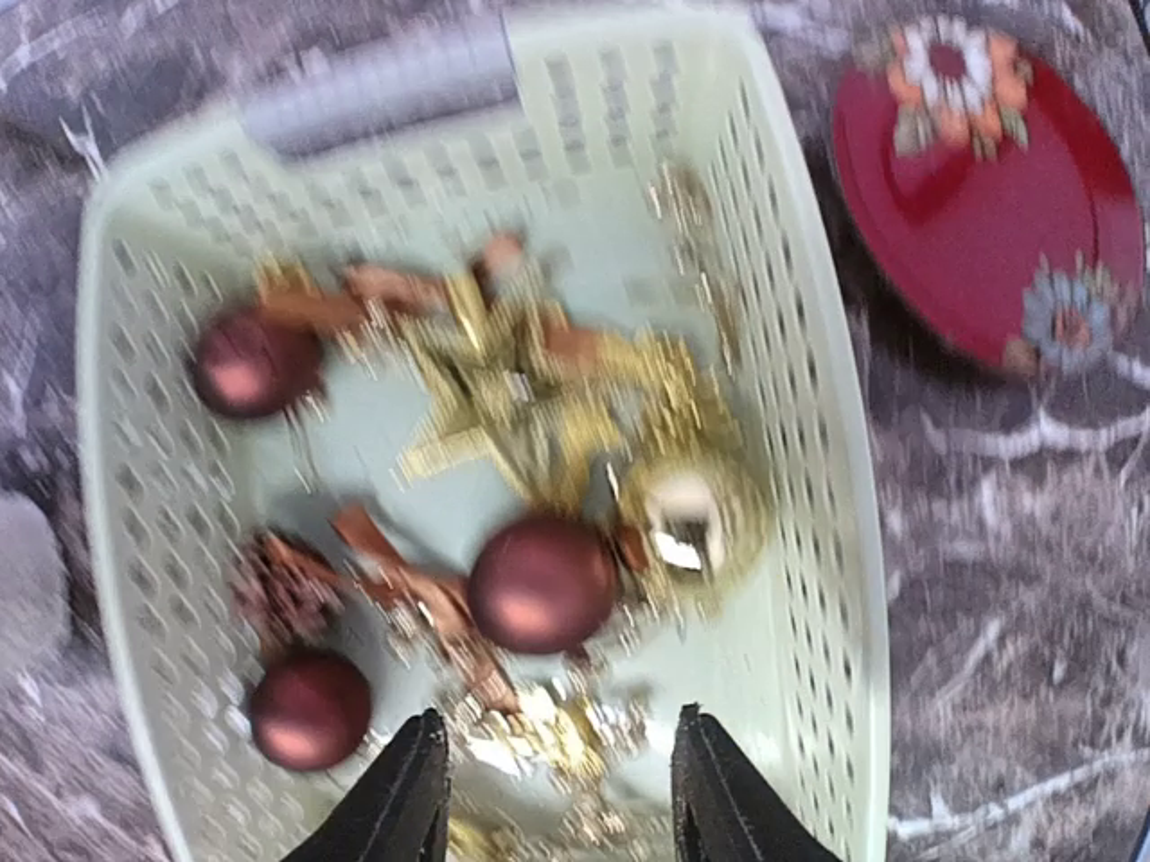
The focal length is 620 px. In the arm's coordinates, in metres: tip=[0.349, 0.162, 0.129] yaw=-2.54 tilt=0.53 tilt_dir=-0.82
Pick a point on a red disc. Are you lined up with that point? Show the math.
Red disc: pixel (989, 198)
Where the gripper would land: (586, 634)
Gap right in the image ~ 0.165 m
Gap up in the image ~ 0.150 m
Image right, in the arm's axes = (cos(yaw), sin(yaw)) = (cos(-2.54), sin(-2.54)) = (-0.824, -0.566)
Image up, in the arm's axes = (-sin(yaw), cos(yaw)) = (0.566, -0.824)
Move = gap right * image right + gap up * image up = 0.165 * (-0.824, -0.566) + 0.150 * (0.566, -0.824) = (-0.051, -0.217) m
New position = tip + move = (0.349, 0.162) + (-0.051, -0.217) = (0.298, -0.055) m
Distance to move = sqrt((-0.051)**2 + (-0.217)**2) = 0.223 m
Lined up (within 0.02 m)? 0.223 >= 0.02, so no
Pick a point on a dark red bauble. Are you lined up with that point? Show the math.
Dark red bauble: pixel (543, 584)
Where the gripper would land: (586, 634)
Gap right in the image ~ -0.011 m
Gap up in the image ~ 0.015 m
Image right, in the arm's axes = (cos(yaw), sin(yaw)) = (cos(-2.54), sin(-2.54)) = (-0.824, -0.566)
Image up, in the arm's axes = (-sin(yaw), cos(yaw)) = (0.566, -0.824)
Move = gap right * image right + gap up * image up = -0.011 * (-0.824, -0.566) + 0.015 * (0.566, -0.824) = (0.018, -0.006) m
New position = tip + move = (0.349, 0.162) + (0.018, -0.006) = (0.367, 0.156) m
Distance to move = sqrt(0.018**2 + (-0.006)**2) = 0.019 m
Lined up (within 0.02 m)? 0.019 < 0.02, so yes
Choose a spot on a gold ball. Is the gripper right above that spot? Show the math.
Gold ball: pixel (692, 521)
Where the gripper would land: (586, 634)
Gap right in the image ~ 0.030 m
Gap up in the image ~ 0.031 m
Image right, in the arm's axes = (cos(yaw), sin(yaw)) = (cos(-2.54), sin(-2.54)) = (-0.824, -0.566)
Image up, in the arm's axes = (-sin(yaw), cos(yaw)) = (0.566, -0.824)
Move = gap right * image right + gap up * image up = 0.030 * (-0.824, -0.566) + 0.031 * (0.566, -0.824) = (-0.007, -0.043) m
New position = tip + move = (0.349, 0.162) + (-0.007, -0.043) = (0.342, 0.119) m
Distance to move = sqrt((-0.007)**2 + (-0.043)**2) = 0.044 m
Lined up (within 0.02 m)? 0.044 >= 0.02, so no
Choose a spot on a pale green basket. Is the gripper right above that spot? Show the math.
Pale green basket: pixel (162, 412)
Where the gripper would land: (586, 634)
Gap right in the image ~ -0.140 m
Gap up in the image ~ 0.066 m
Image right, in the arm's axes = (cos(yaw), sin(yaw)) = (cos(-2.54), sin(-2.54)) = (-0.824, -0.566)
Image up, in the arm's axes = (-sin(yaw), cos(yaw)) = (0.566, -0.824)
Move = gap right * image right + gap up * image up = -0.140 * (-0.824, -0.566) + 0.066 * (0.566, -0.824) = (0.153, 0.025) m
New position = tip + move = (0.349, 0.162) + (0.153, 0.025) = (0.502, 0.187) m
Distance to move = sqrt(0.153**2 + 0.025**2) = 0.155 m
Lined up (within 0.02 m)? 0.155 >= 0.02, so no
